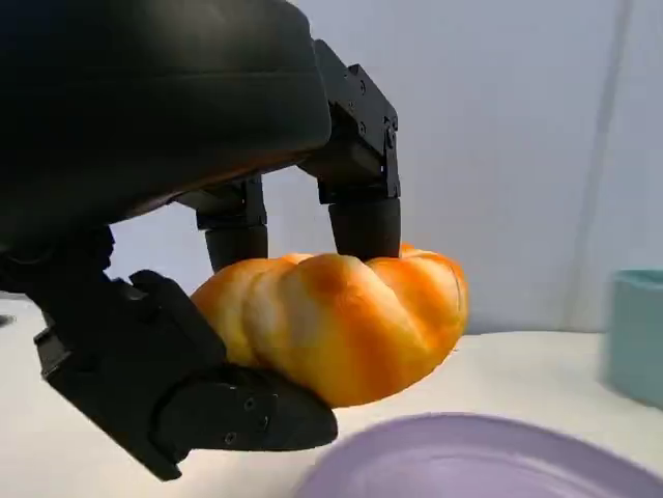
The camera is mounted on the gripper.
Tell me if the plate seen at (488, 462) is nearer to the camera than 50 cm. Return a boolean.
Answer:
True
Give the 3D distance separating the surface at (532, 200) and the surface at (505, 132). Measure in cm. Digits only.
Answer:
7
How far are the surface at (484, 268) and the plate seen at (488, 462) from each other in cm? Digits only.
Answer:
24
Find the depth of the surface at (524, 139). Measure in cm. Digits only.
Answer:
39
